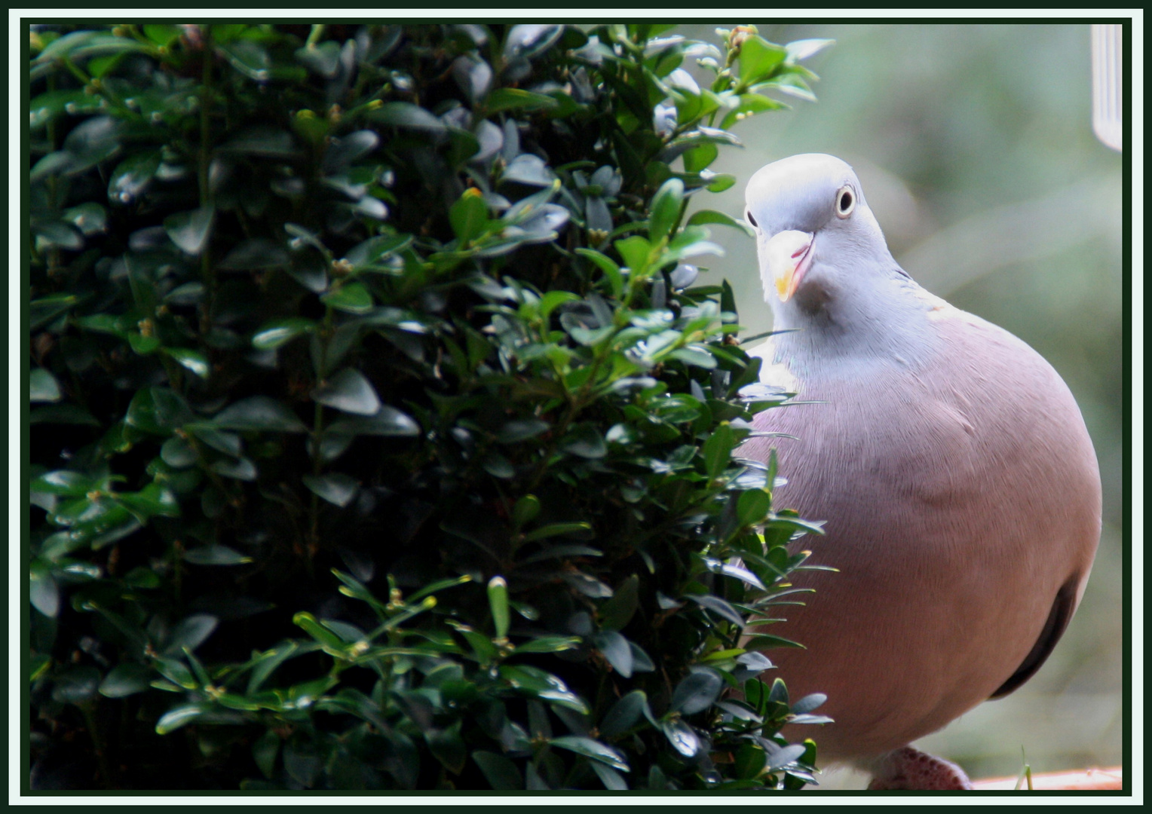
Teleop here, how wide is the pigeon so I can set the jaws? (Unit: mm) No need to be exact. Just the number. 130
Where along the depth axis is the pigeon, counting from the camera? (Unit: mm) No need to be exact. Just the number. 599
